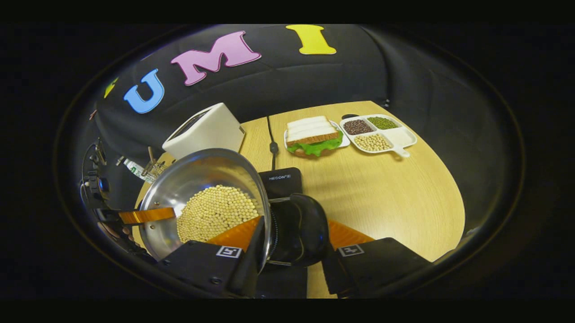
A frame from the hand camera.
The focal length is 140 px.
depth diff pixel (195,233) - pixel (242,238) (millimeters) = 72
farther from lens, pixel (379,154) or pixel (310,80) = pixel (310,80)
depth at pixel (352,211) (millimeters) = 169
